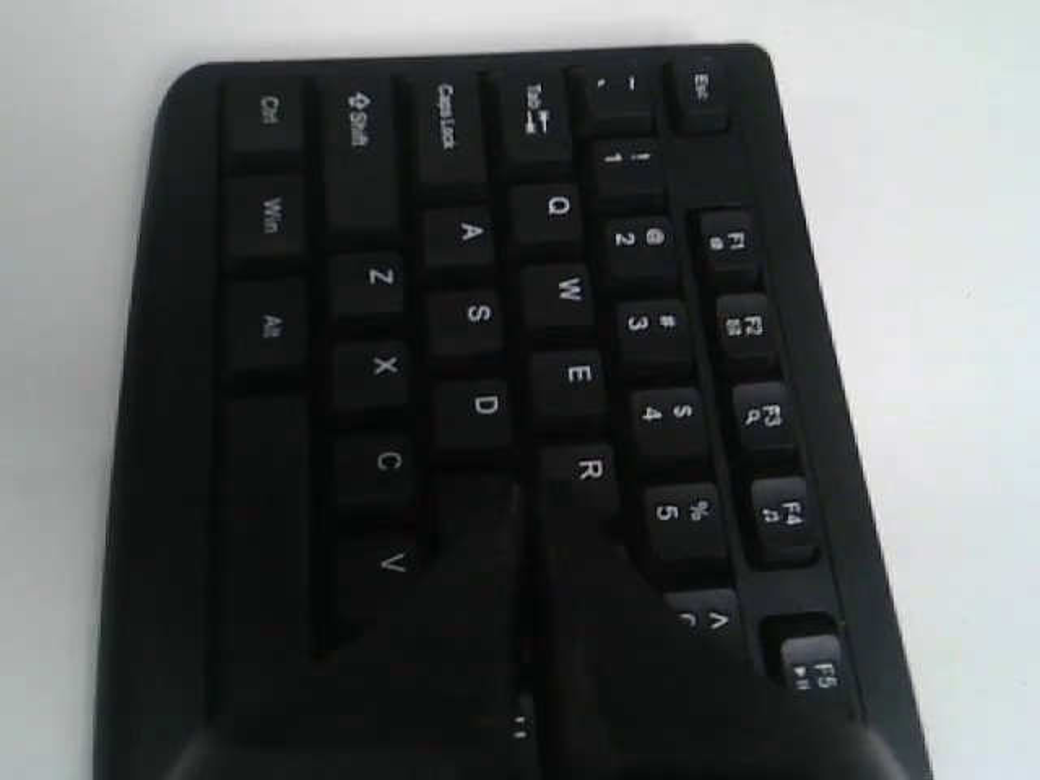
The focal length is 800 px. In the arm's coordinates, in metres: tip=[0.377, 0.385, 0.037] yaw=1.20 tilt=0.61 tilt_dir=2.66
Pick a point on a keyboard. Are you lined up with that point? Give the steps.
Keyboard: at (428, 275)
Going straight down, the gripper lands at: (513, 578)
Gap right in the picture ≈ -0.017 m
Gap up in the picture ≈ 0.059 m
Picture right, in the arm's axes = (cos(yaw), sin(yaw)) = (cos(1.20), sin(1.20)) = (0.362, 0.932)
Picture up, in the arm's axes = (-sin(yaw), cos(yaw)) = (-0.932, 0.362)
Move = gap right · picture right + gap up · picture up = -0.017 · (0.362, 0.932) + 0.059 · (-0.932, 0.362) = (-0.061, 0.006) m
Target = tip + move = (0.377, 0.385) + (-0.061, 0.006) = (0.316, 0.391) m
Distance to move = √((-0.061)² + 0.006²) = 0.061 m
Lined up (within 0.02 m)? 0.061 ≥ 0.02, so no
